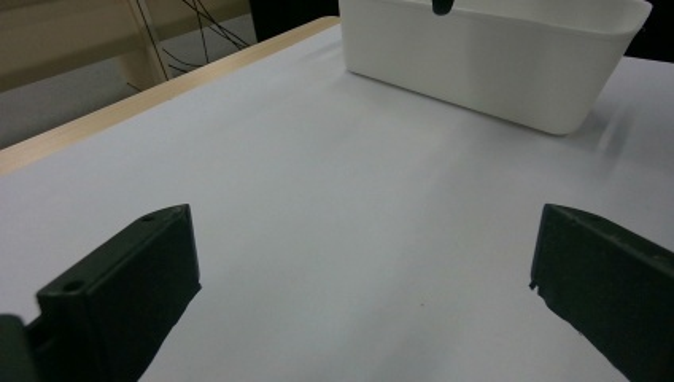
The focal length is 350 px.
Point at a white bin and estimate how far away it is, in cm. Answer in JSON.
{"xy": [515, 59], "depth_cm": 29.9}
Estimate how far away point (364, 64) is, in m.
0.41
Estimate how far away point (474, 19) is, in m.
0.30
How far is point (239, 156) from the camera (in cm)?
31.6
